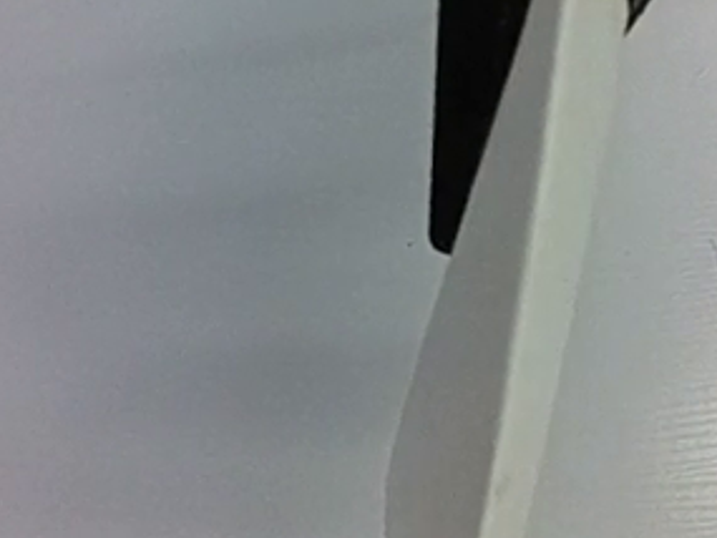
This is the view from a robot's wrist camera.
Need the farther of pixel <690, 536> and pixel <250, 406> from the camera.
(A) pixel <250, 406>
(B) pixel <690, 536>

A

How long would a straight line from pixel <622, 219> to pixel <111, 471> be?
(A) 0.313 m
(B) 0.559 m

A

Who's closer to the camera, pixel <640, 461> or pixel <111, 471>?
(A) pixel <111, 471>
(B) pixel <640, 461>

B

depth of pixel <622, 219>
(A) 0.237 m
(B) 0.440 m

B

